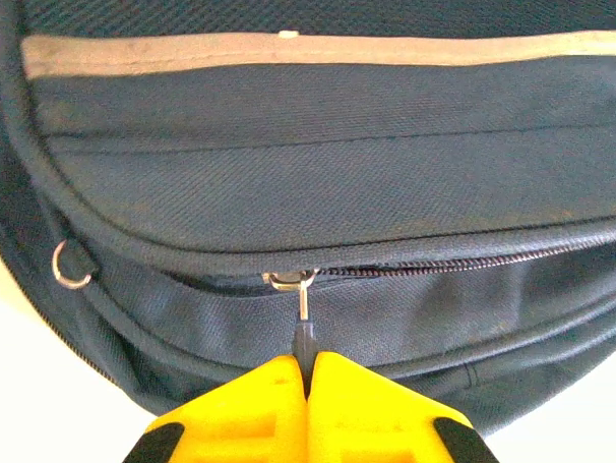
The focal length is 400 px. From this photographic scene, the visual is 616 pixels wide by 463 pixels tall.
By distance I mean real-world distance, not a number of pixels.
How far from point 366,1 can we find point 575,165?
8.3cm

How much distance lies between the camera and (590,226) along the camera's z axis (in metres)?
0.111

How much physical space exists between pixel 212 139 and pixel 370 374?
0.248 feet

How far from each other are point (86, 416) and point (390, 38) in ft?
0.735

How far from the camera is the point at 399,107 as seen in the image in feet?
0.399

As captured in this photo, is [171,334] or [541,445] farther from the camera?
[541,445]

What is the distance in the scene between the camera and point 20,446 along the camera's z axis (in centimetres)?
19.7

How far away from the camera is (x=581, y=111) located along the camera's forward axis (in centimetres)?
13.2

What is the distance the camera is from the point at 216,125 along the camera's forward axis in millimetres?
114

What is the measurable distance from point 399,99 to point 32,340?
0.684 ft

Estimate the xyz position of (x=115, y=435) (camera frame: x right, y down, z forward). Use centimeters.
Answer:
(-10.0, 10.6, 20.5)

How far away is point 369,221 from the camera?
0.107 m

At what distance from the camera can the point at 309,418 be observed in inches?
2.55

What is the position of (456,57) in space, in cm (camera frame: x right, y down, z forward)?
(4.8, -5.6, 12.9)

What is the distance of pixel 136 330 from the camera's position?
0.438ft

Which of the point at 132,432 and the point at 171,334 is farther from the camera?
the point at 132,432
